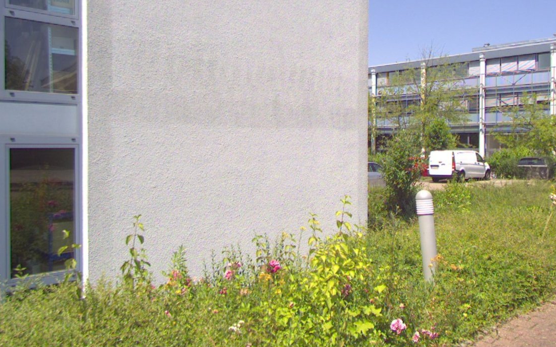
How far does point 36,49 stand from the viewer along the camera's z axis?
6.45 meters

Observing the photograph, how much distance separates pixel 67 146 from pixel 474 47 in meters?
52.7

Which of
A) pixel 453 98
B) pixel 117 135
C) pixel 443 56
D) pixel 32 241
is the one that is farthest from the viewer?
pixel 443 56

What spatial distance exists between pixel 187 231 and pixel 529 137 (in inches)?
1331

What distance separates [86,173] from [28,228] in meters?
2.82

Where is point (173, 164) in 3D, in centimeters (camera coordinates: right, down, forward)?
(-153, -14, 739)

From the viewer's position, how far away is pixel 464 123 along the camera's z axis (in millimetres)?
45490

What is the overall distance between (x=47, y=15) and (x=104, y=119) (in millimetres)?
1422

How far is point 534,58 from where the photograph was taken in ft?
134

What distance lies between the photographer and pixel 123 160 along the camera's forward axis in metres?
6.89

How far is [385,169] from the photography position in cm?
1616

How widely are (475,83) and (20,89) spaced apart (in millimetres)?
44503

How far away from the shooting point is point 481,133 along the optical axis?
43.9 metres

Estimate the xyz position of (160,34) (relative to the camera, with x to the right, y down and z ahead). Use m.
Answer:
(-1.68, -1.92, 7.13)

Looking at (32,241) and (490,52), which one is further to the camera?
(490,52)

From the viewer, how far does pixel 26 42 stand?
21.6 ft

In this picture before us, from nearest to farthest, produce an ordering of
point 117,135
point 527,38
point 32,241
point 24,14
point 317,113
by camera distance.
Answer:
point 24,14
point 117,135
point 32,241
point 317,113
point 527,38

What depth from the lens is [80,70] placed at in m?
6.58

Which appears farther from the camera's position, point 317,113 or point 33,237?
point 317,113

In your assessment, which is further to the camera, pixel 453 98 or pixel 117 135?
pixel 453 98

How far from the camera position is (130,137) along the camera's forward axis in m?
6.94

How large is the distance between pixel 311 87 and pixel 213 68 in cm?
219

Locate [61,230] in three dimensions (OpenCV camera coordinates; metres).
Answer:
(-2.87, 0.72, 6.78)
